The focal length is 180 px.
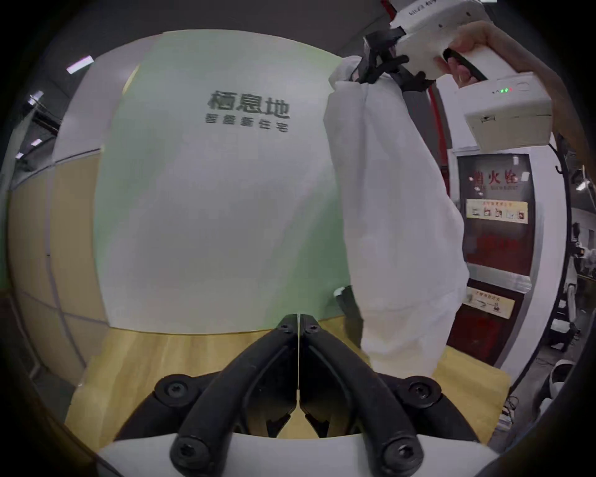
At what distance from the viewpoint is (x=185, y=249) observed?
1.584 ft

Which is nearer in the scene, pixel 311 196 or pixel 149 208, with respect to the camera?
pixel 149 208

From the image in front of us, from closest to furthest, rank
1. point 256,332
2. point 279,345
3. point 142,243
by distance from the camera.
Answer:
point 279,345
point 142,243
point 256,332

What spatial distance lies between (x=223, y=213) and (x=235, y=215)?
0.038 metres

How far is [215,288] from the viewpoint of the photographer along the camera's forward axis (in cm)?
52.8

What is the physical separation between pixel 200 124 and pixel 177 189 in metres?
0.237

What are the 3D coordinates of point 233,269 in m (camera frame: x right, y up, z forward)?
(-0.213, -0.098, 0.548)

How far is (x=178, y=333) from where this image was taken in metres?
0.478

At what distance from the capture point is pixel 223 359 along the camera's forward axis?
1.383ft

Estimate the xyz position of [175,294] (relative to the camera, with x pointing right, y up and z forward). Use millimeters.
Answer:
(-407, -184, 474)

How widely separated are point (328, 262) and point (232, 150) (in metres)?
0.537

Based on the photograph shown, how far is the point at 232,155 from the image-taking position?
0.514 metres

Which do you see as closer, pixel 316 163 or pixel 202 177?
pixel 202 177

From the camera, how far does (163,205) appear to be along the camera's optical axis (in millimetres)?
442

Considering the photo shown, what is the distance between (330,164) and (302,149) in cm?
12.9

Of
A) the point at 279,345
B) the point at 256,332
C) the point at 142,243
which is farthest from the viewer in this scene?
the point at 256,332

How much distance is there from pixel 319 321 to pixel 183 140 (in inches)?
33.70

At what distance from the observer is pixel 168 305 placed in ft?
1.526

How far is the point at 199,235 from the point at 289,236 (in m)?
0.301

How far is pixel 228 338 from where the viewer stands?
1.723 feet

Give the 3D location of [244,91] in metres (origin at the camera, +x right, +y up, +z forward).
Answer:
(-0.204, 0.560, 0.495)

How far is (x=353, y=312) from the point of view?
50.2cm
